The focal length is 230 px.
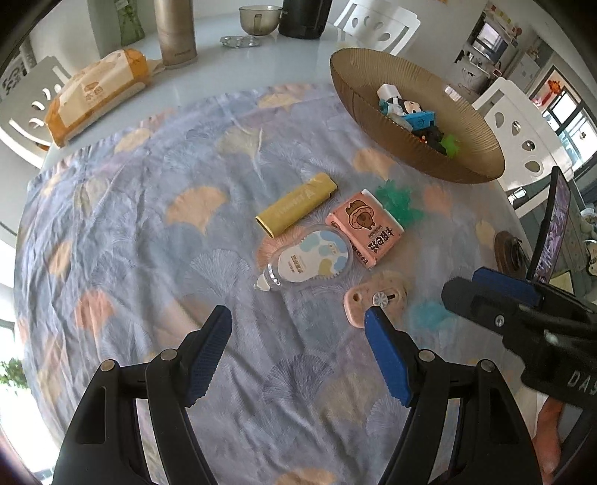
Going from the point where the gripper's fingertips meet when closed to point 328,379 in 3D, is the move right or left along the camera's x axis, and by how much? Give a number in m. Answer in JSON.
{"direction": "right", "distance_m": 0.025}

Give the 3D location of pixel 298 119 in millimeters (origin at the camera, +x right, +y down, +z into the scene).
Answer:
(3, -155, 245)

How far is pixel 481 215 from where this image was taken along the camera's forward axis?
0.789 feet

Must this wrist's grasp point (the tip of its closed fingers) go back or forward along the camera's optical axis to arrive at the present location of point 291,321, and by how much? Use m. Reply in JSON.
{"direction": "forward", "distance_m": 0.035}

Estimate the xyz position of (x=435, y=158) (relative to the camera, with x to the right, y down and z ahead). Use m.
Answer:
(0.125, -0.081, 0.167)

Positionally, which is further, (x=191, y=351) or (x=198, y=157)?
(x=198, y=157)

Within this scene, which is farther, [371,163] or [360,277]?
[371,163]

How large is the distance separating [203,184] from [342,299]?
0.528 feet

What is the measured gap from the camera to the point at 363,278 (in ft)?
0.61

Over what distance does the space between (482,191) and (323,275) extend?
0.30m

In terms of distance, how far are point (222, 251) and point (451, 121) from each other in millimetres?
388

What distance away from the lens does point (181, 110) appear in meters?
0.23

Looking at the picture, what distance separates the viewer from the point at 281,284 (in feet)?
0.53

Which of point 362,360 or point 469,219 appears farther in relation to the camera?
point 469,219

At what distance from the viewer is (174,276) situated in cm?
16.4

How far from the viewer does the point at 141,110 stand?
23.0 cm

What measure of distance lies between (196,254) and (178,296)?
1.47 inches

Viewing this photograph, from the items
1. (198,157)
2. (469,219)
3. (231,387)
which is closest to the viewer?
(231,387)

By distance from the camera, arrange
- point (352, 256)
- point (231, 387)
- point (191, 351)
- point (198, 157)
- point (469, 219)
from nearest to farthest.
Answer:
point (191, 351)
point (231, 387)
point (352, 256)
point (198, 157)
point (469, 219)

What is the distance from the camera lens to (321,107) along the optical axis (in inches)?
10.27

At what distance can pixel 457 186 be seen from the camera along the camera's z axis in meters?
0.25

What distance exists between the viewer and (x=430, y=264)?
20.0 centimetres

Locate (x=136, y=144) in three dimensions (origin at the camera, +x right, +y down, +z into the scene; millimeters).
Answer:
(-190, -124, 203)

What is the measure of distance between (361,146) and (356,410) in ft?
0.88

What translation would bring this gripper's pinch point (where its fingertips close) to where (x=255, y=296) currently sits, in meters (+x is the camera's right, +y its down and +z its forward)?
(-0.030, 0.001, 0.038)

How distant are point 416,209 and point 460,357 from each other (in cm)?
16.5

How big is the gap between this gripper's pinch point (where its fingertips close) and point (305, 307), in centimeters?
4.2
